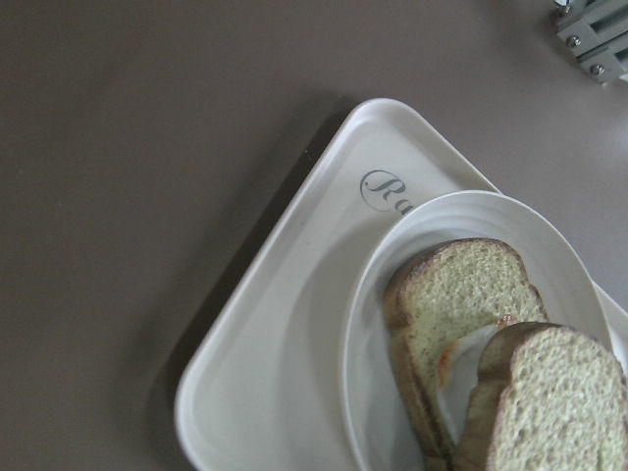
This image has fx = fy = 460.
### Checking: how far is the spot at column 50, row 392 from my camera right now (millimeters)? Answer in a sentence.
From where the picture was taken, the spot at column 50, row 392 is about 178 mm away.

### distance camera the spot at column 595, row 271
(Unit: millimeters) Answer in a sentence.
Measured from the camera, the spot at column 595, row 271 is 348 mm away.

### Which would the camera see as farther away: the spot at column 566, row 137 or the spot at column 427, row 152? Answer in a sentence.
Given the spot at column 566, row 137 and the spot at column 427, row 152, the farther one from the lens is the spot at column 566, row 137.

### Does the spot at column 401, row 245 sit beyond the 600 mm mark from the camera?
no

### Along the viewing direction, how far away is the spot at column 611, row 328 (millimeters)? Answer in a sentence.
The distance from the camera to the spot at column 611, row 328 is 342 mm.

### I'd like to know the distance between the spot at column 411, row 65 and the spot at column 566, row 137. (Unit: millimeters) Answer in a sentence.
The segment joining the spot at column 411, row 65 and the spot at column 566, row 137 has a length of 153 mm.

